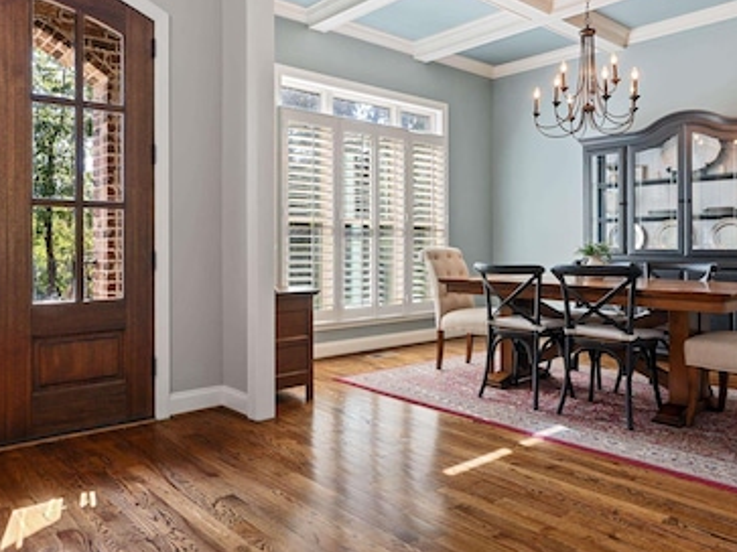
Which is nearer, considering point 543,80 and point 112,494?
point 112,494

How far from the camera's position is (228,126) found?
11.6ft

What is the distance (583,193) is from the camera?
235 inches

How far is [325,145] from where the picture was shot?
518cm

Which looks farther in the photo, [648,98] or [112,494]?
[648,98]

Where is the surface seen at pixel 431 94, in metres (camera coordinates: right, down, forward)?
(0.62, -1.87, 6.22)

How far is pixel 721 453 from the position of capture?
311cm

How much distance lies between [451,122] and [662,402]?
3.53m

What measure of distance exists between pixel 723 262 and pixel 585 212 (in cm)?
120

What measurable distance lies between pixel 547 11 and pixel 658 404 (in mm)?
3181

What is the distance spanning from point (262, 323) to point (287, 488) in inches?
45.5

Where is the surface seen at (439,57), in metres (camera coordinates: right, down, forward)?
(0.68, -2.18, 6.01)

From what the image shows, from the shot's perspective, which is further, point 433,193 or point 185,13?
point 433,193

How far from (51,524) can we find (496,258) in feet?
18.4

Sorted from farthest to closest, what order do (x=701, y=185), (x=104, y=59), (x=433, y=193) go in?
(x=433, y=193), (x=701, y=185), (x=104, y=59)

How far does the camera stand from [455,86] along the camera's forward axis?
6483mm

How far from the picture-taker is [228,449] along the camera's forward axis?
2945 mm

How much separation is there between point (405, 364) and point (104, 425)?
254 centimetres

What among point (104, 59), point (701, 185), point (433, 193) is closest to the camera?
point (104, 59)

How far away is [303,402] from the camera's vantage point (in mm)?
3846

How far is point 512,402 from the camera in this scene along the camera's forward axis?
3941 mm

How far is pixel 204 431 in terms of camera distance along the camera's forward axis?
3205 mm

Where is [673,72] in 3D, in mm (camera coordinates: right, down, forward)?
(2685, -1835, 5634)
